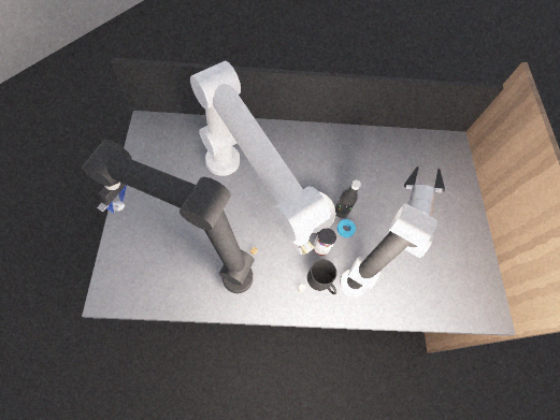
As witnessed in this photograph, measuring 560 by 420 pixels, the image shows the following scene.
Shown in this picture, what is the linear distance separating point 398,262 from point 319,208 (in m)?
0.60

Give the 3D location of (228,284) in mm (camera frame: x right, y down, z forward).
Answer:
(-181, 260, 1311)

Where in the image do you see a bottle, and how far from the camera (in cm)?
(347, 200), 136.0 cm

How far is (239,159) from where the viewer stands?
153.0 centimetres

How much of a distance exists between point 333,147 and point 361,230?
1.299 ft

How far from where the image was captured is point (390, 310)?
4.441 ft

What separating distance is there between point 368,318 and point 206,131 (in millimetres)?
881

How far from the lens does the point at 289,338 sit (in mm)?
1983

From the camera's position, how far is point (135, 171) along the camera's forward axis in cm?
89.1

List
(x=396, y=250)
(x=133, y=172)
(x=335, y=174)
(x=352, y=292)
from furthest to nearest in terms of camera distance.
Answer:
(x=335, y=174)
(x=352, y=292)
(x=396, y=250)
(x=133, y=172)

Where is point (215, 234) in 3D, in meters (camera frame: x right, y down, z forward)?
(-0.160, 0.061, 0.924)

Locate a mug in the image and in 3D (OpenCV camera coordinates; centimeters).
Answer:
[322, 275], at (15.9, 24.1, 138.3)

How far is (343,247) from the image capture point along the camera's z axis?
1440 mm

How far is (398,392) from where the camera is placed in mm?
1920

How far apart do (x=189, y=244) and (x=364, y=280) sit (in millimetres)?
648

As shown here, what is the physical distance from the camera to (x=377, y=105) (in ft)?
5.17

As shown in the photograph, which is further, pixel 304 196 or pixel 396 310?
pixel 396 310

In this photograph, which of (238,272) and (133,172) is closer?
(133,172)

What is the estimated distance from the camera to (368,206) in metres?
1.52

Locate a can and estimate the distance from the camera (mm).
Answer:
(324, 241), 1314 mm
